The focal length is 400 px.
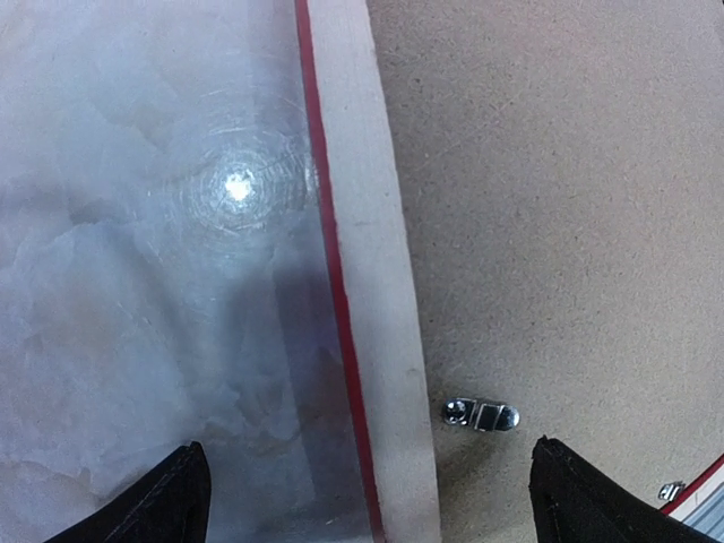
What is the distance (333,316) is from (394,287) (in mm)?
22

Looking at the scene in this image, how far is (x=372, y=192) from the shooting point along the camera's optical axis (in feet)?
0.289

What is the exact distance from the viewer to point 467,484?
0.347ft

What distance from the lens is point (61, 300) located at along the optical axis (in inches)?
3.37

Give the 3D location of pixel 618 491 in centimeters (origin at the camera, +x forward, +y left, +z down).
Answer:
(6.1, -5.2, 4.4)

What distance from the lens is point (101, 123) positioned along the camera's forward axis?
0.087 metres

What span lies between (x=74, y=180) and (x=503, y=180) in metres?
0.119

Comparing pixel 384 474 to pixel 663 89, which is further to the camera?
pixel 663 89

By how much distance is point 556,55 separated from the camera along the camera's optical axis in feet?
0.367

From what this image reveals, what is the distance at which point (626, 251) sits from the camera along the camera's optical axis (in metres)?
0.118

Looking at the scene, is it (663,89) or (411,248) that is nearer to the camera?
(411,248)

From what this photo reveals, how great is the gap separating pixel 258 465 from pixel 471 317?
0.233 ft

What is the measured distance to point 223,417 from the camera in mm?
97

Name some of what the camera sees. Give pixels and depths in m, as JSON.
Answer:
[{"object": "backing board", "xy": [566, 181], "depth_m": 0.112}, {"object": "metal clip", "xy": [481, 415], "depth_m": 0.103}, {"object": "table", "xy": [136, 226], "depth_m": 0.091}]

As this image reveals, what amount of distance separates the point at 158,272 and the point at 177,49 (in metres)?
0.062

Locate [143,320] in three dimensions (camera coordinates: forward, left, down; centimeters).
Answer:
(9.2, 5.6, 1.2)

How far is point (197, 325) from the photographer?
0.312 feet
